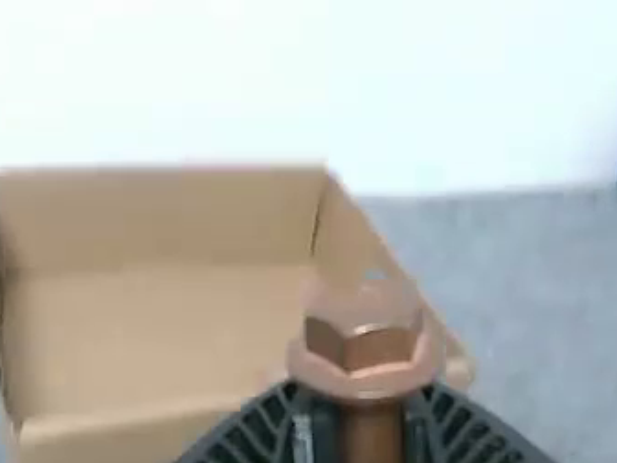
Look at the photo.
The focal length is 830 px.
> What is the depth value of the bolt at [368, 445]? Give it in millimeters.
121 millimeters.
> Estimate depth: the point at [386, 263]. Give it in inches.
17.5 inches.
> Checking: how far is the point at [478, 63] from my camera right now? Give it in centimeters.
61.4 centimeters.
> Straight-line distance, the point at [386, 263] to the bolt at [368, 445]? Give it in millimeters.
325 millimeters.
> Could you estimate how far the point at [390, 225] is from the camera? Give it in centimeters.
59.9 centimeters.
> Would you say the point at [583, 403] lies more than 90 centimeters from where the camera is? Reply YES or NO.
NO.
